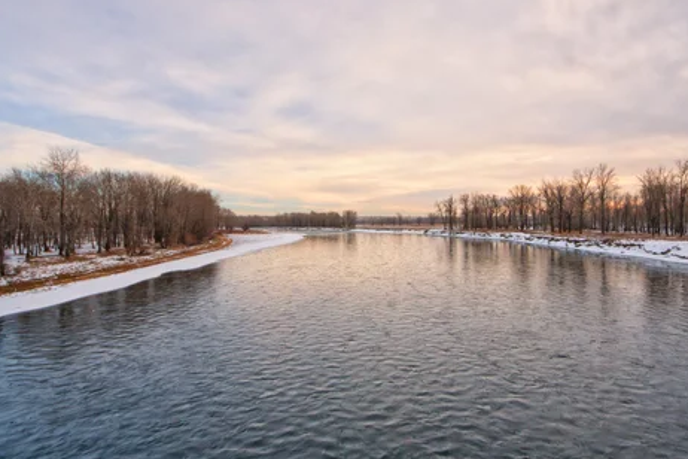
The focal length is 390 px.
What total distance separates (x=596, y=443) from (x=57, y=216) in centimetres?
7033

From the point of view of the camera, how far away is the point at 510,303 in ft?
73.6

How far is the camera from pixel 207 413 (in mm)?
10429

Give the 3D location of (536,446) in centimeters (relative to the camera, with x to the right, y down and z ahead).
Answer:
(415, 462, 827)

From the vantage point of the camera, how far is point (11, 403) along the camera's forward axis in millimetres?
11620

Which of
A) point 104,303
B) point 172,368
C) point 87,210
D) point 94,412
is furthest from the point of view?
point 87,210

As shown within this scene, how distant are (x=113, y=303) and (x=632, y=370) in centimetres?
2697

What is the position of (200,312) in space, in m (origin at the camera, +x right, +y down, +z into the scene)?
(-7.77, 4.50, 22.12)

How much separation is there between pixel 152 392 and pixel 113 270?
108 ft

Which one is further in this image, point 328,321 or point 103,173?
point 103,173

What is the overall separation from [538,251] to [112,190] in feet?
224

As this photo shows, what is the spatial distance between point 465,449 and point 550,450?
1747mm

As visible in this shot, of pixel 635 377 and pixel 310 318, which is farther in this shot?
pixel 310 318

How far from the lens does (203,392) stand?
11698 millimetres

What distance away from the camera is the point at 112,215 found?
207 feet

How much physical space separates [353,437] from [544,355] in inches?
328

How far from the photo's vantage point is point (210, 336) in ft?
57.1

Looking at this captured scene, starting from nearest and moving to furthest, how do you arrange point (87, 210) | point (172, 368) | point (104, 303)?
1. point (172, 368)
2. point (104, 303)
3. point (87, 210)

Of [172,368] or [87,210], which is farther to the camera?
[87,210]

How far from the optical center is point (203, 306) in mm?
23680

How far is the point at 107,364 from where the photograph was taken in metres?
14.4

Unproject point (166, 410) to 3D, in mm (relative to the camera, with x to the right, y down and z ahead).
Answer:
(-4595, 4712, 10748)

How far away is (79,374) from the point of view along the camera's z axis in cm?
1350
